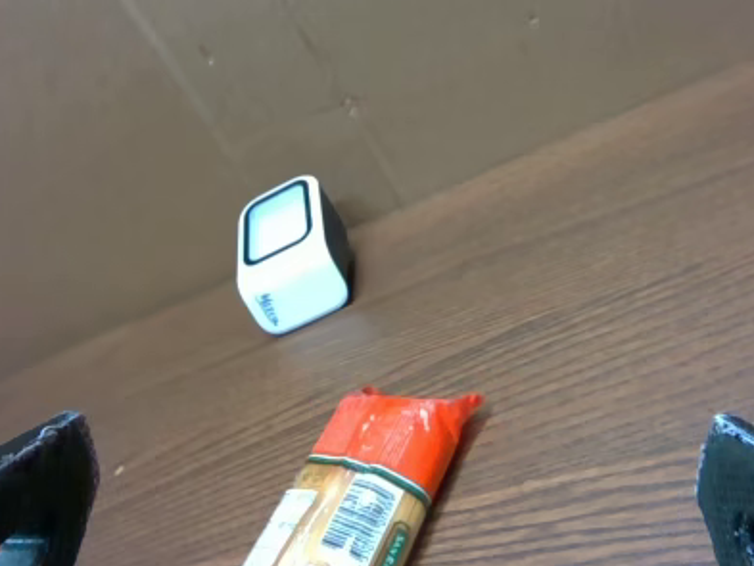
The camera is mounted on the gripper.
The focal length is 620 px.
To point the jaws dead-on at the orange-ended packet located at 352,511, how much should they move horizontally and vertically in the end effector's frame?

left: 0.8 inches / down: 7.0 inches

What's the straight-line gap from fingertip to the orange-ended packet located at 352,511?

9.0 inches

